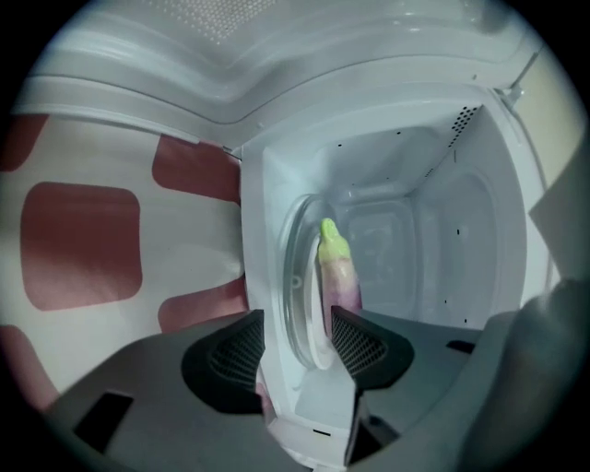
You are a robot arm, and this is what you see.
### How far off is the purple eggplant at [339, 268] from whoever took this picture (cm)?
12.0 centimetres.

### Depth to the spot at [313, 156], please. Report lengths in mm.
129 millimetres.

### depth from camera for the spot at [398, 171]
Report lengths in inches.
7.3 inches.

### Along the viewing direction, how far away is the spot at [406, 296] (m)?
0.246 metres.

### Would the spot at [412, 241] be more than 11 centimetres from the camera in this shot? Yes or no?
Yes.

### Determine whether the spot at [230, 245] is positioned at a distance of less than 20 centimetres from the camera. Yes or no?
Yes.

